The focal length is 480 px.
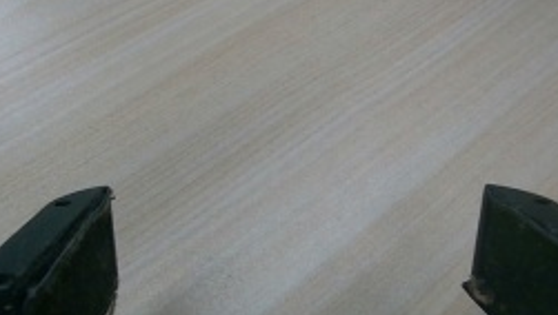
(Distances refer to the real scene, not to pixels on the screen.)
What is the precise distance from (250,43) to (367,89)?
0.04 metres

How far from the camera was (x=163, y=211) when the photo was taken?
0.13m

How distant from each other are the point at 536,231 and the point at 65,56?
5.87 inches

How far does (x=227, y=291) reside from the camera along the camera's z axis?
12.0 cm

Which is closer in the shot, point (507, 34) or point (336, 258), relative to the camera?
point (336, 258)

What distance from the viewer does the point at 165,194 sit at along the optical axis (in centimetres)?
13.5

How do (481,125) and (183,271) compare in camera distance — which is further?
(481,125)

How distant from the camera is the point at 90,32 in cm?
16.9

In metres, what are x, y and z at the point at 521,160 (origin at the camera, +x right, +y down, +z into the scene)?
(0.072, 0.001, 0.146)

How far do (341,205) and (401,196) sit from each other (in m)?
0.02

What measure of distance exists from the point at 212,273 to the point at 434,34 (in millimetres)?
115

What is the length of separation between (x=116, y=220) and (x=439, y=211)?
0.291 feet

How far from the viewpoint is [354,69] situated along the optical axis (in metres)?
0.16

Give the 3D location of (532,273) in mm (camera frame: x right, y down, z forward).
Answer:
(41, 19, 80)

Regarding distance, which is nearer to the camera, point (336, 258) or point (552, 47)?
point (336, 258)

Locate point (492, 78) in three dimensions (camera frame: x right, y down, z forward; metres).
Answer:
(0.070, -0.026, 0.163)

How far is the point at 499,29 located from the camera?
6.95 inches

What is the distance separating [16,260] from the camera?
6.6 centimetres

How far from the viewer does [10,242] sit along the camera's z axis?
0.235 feet

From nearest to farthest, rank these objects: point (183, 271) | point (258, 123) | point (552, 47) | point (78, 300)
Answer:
point (78, 300) → point (183, 271) → point (258, 123) → point (552, 47)

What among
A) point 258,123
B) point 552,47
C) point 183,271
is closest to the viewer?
point 183,271

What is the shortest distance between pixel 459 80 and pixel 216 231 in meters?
0.09

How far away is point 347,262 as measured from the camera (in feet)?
0.41
